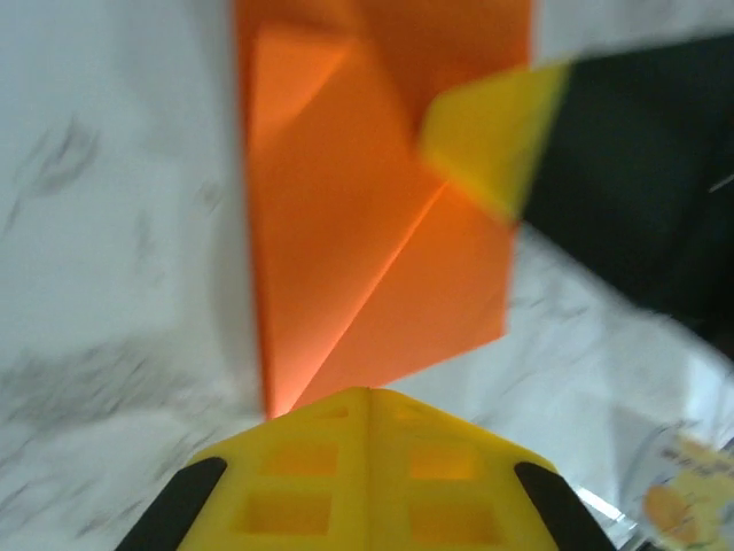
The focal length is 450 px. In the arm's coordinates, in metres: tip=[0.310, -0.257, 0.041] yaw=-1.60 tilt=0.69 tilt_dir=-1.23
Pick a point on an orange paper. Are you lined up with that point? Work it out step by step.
Orange paper: at (383, 270)
Spot straight below the gripper: (301, 360)
Error right in the picture: about 0.028 m
Error up in the picture: about 0.020 m
Picture right, in the arm's axes = (cos(yaw), sin(yaw)) = (cos(-1.60), sin(-1.60)) = (-0.029, -1.000)
Picture up, in the arm's axes = (-sin(yaw), cos(yaw)) = (1.000, -0.029)
Move = error right * picture right + error up * picture up = 0.028 * (-0.029, -1.000) + 0.020 * (1.000, -0.029) = (0.019, -0.029) m
Goal = tip + move = (0.310, -0.257) + (0.019, -0.029) = (0.329, -0.286) m
Distance to move = sqrt(0.019^2 + (-0.029)^2) = 0.035 m
Lined up (within 0.02 m)? 0.035 >= 0.02, so no
